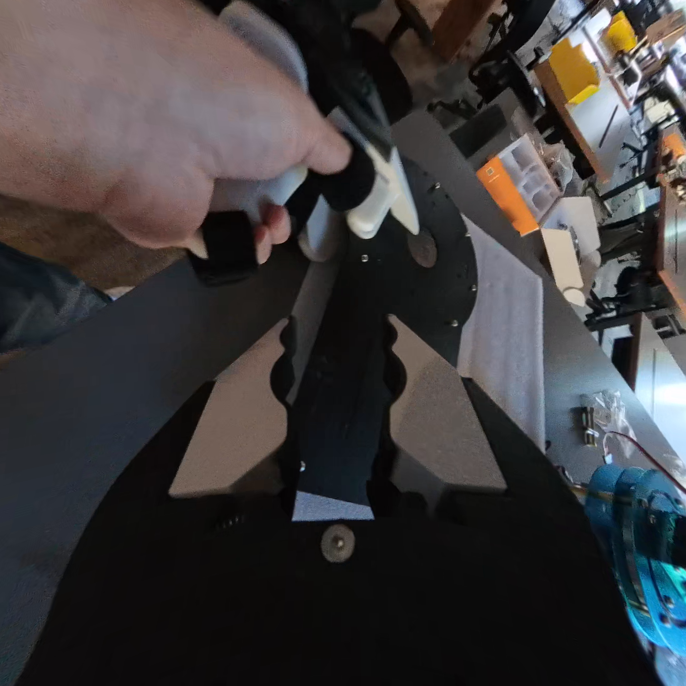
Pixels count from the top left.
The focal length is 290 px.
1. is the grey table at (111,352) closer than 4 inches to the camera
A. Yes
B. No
B
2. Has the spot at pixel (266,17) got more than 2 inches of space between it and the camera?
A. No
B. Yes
B
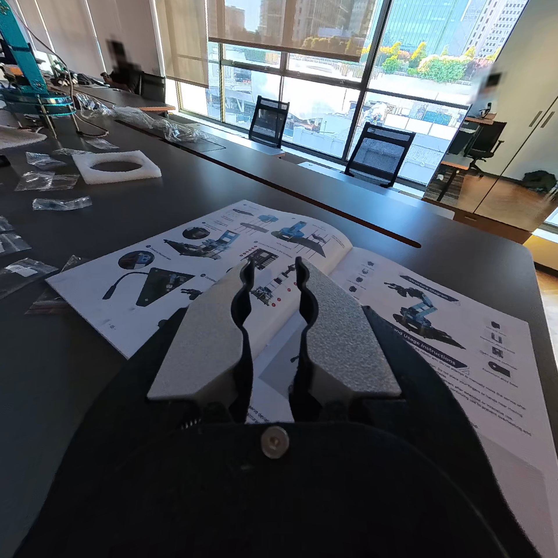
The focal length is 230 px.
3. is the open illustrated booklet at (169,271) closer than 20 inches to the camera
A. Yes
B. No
A
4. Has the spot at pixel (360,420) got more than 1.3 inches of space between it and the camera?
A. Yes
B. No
A
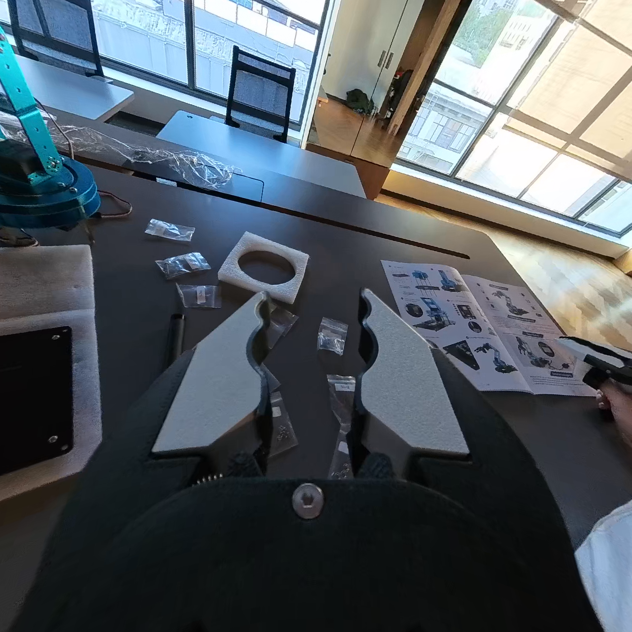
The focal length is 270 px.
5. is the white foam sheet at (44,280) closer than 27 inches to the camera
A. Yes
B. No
A
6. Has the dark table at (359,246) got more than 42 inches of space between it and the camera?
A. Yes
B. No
B
